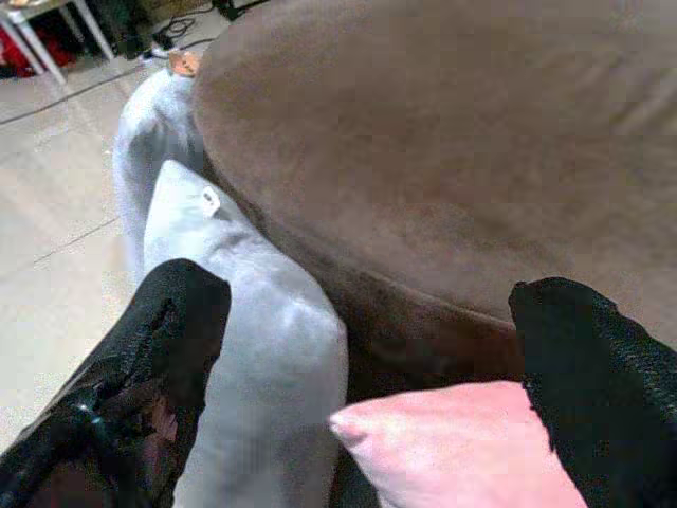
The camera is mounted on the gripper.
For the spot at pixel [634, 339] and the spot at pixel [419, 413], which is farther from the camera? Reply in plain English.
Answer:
The spot at pixel [419, 413].
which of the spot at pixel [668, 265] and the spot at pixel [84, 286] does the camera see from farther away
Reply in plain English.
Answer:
The spot at pixel [84, 286], I'd say.
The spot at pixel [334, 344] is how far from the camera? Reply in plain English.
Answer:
Roughly 24.8 cm.
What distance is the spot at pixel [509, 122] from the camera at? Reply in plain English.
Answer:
The depth is 28.2 cm.
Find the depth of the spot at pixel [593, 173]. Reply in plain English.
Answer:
25.0 cm or so.
